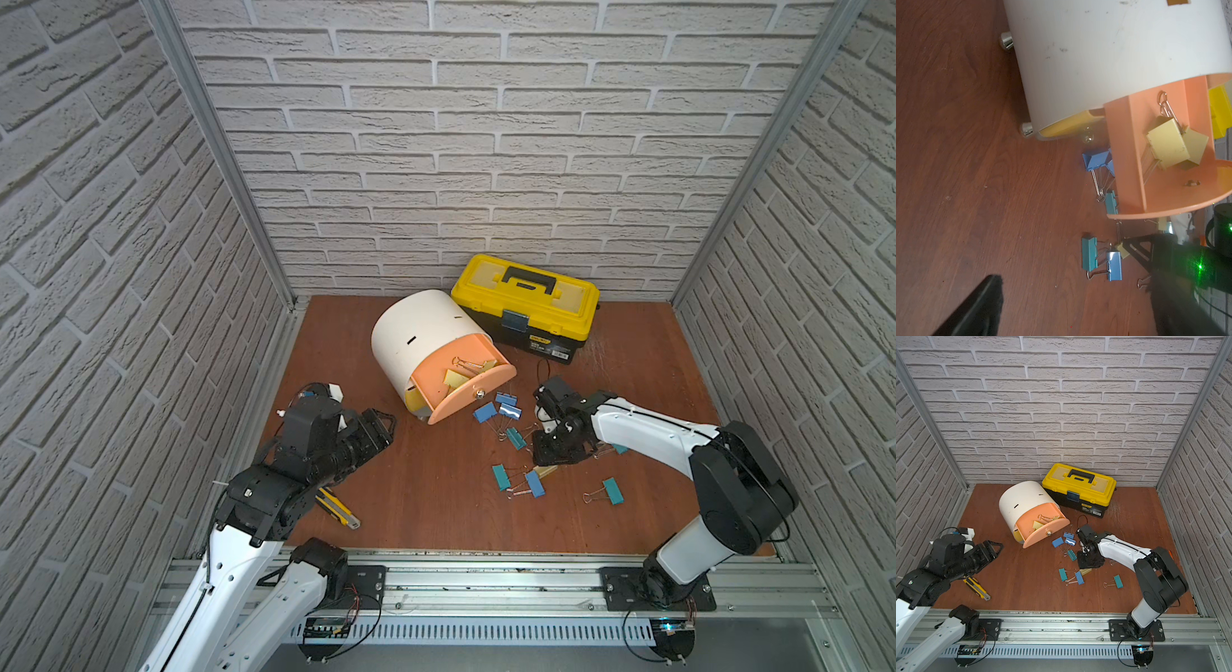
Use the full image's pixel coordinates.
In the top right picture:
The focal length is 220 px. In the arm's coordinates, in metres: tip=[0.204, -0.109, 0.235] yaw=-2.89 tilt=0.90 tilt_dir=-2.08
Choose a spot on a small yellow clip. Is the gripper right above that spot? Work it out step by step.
Small yellow clip: at (1123, 250)
Where the gripper would land: (957, 220)
Offset right in the image ≈ 0.311 m
Offset up in the image ≈ -0.088 m
Image right, in the arm's axes = (cos(yaw), sin(yaw)) = (cos(-2.89), sin(-2.89)) = (-0.969, -0.249)
Image up, in the arm's axes = (-sin(yaw), cos(yaw)) = (0.249, -0.969)
Move = offset right × image right + offset up × image up = 0.311 × (-0.969, -0.249) + (-0.088) × (0.249, -0.969) = (-0.323, 0.008) m
Target = tip + move = (0.204, -0.109) + (-0.323, 0.008) = (-0.119, -0.101) m
Distance to move = √((-0.323)² + 0.008²) = 0.323 m
Lined up (within 0.02 m)? 0.323 ≥ 0.02, so no
